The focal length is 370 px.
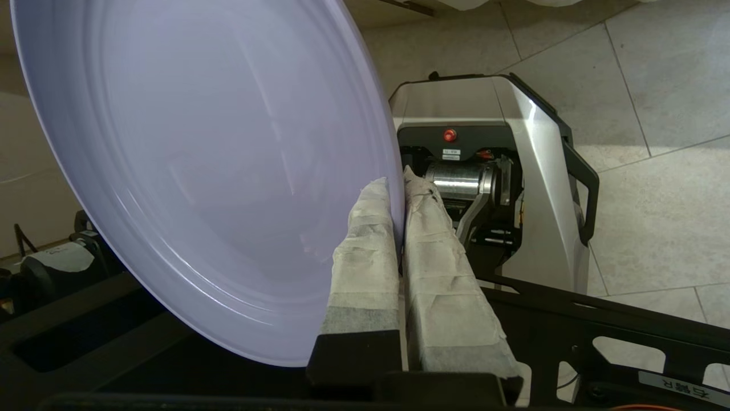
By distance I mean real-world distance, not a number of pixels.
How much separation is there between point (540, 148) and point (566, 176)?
7.8 cm

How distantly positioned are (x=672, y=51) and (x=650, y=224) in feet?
1.30

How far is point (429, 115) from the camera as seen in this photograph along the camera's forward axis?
32.96 inches

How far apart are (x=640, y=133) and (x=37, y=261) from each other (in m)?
1.16

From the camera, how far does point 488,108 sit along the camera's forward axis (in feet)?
2.53

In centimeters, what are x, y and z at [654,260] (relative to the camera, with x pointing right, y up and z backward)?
(72.5, -13.7, -91.3)

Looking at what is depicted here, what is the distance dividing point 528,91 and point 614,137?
30.5 centimetres

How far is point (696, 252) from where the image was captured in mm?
863

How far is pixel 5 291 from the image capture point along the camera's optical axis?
46.1 cm

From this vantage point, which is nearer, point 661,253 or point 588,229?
point 588,229

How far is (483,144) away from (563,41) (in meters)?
0.35

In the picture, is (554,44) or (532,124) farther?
(554,44)

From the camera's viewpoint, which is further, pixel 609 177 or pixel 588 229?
pixel 609 177

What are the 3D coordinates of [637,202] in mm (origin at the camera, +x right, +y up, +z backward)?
(667, 10, -893)

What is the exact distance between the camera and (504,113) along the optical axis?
75.5cm

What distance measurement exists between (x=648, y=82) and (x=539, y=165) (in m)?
0.34

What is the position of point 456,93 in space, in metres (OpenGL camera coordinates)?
(0.195, 0.247, -0.801)

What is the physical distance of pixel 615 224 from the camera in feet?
3.07

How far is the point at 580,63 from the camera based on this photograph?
865 millimetres

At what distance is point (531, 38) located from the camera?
902mm

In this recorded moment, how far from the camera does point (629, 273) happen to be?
0.95 m
